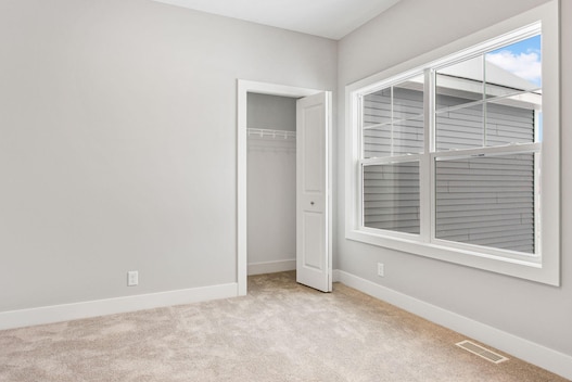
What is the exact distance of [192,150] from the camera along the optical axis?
349cm

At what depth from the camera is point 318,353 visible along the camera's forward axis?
248 centimetres

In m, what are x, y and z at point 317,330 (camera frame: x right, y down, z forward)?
(0.24, 1.06, 2.86)

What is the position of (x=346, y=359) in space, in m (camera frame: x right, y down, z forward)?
(0.38, 1.06, 2.40)

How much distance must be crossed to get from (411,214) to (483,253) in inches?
31.3

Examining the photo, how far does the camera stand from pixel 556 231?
2.24 meters

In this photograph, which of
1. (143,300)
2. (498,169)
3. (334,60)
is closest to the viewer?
(498,169)

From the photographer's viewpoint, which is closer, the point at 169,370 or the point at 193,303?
the point at 169,370

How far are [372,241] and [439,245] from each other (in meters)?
0.73

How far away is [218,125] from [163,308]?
5.81 ft

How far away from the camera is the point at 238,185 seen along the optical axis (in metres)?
3.70

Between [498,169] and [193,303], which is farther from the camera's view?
[193,303]

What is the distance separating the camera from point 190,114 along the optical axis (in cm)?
348

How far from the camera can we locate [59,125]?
2.97 meters

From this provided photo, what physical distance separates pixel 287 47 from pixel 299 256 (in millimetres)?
2306

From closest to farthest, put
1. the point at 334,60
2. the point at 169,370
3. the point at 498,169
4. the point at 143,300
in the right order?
the point at 169,370 < the point at 498,169 < the point at 143,300 < the point at 334,60

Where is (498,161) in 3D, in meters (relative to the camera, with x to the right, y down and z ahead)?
(1.54, -0.22, 2.74)

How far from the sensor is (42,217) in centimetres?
293

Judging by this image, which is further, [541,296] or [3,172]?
[3,172]

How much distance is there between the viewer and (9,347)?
2.50 metres

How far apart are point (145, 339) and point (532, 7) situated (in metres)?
3.39

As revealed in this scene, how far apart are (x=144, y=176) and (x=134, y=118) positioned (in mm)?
518

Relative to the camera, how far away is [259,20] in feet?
12.2
